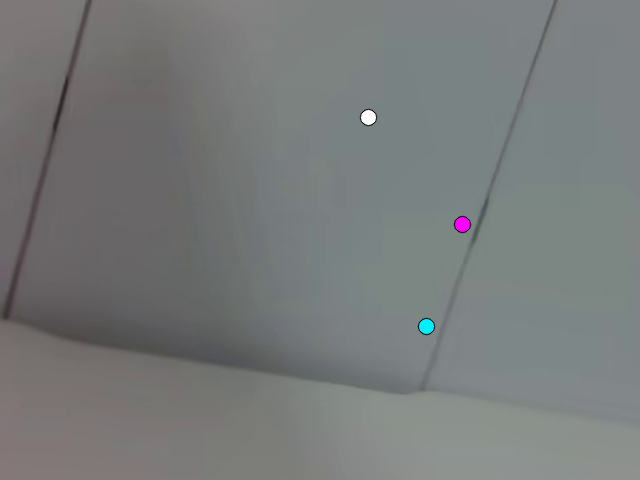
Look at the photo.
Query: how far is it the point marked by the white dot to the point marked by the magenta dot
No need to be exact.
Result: ~15 centimeters
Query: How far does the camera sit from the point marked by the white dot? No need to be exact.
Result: ~90 centimeters
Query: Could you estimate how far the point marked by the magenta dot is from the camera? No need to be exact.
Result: ~96 centimeters
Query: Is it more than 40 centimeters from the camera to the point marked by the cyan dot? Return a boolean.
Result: true
